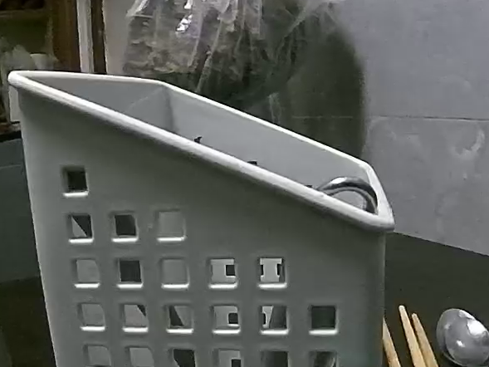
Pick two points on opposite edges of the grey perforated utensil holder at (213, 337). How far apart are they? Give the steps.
Actual size ~ 6.7 cm
Edge pixels: (48, 318), (381, 322)
Apparent size = sqrt((381 - 48)**2 + (322 - 318)**2) = 333 px
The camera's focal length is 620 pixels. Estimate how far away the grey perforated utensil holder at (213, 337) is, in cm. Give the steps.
Depth = focal length * actual size / apparent size = 620 * 6.7 / 333 = 12.5 cm
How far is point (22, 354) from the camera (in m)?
0.434
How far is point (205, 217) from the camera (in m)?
0.115
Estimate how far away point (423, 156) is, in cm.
71.0
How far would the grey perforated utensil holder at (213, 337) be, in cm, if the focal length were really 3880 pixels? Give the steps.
Depth = focal length * actual size / apparent size = 3880 * 6.7 / 333 = 78.1 cm
